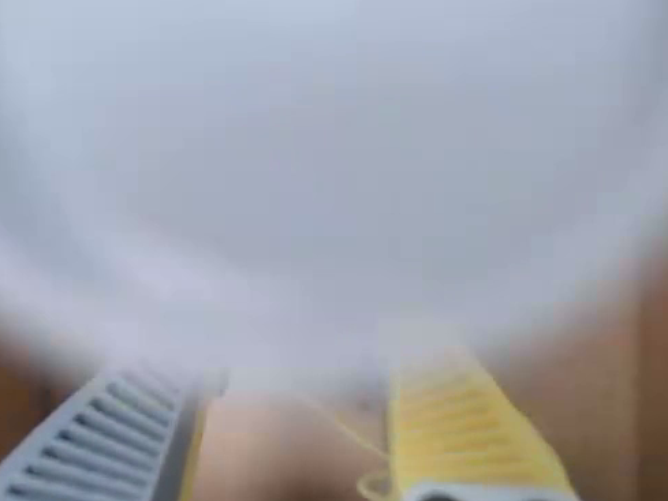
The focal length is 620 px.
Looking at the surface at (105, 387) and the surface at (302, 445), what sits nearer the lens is the surface at (105, 387).
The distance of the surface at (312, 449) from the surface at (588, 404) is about seven centimetres.
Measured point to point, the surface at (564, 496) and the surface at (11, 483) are eight centimetres apart.
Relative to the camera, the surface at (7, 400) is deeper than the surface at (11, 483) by five centimetres.
